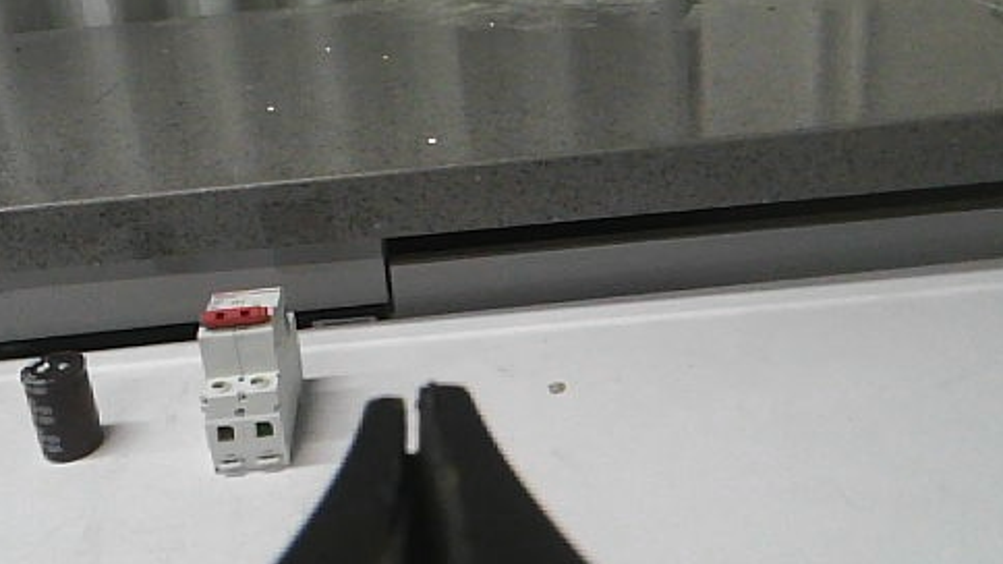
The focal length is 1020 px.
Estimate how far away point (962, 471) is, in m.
0.42
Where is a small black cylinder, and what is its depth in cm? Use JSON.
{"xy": [56, 386], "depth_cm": 48.3}
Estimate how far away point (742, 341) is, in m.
0.53
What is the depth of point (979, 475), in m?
0.42
